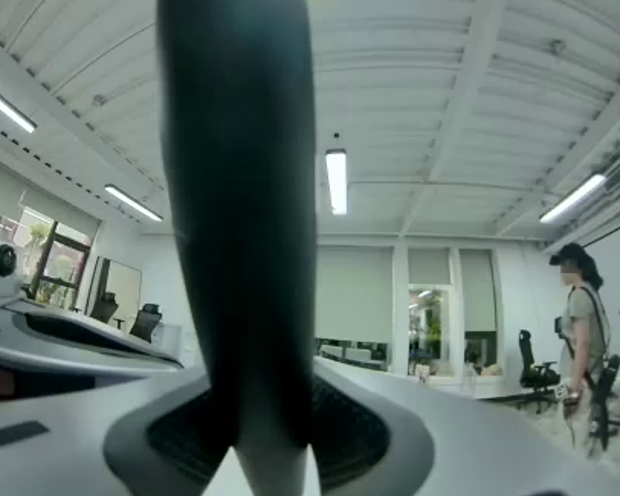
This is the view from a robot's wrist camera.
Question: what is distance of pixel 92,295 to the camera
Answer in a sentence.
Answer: I'd estimate 10.6 ft.

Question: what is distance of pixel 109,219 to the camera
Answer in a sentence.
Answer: I'd estimate 12.2 ft.

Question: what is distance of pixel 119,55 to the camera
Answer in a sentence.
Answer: I'd estimate 3.7 ft.

